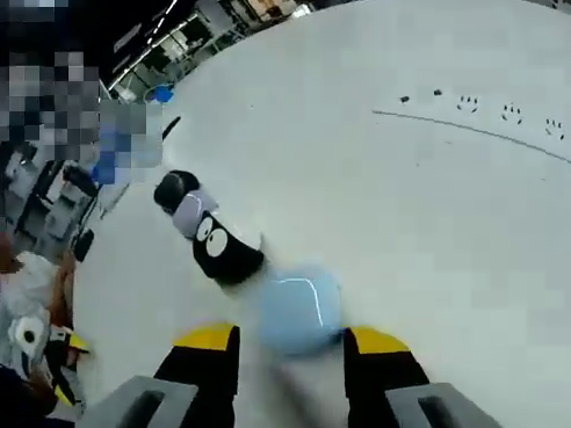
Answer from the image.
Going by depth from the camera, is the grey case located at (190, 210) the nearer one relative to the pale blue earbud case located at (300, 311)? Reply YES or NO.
NO.
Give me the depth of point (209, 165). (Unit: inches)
12.3 in.
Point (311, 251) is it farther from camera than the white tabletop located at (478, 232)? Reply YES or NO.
YES.
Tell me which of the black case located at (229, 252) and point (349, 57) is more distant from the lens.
Point (349, 57).
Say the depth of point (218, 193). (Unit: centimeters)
26.2 cm.
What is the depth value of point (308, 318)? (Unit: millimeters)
117 mm.
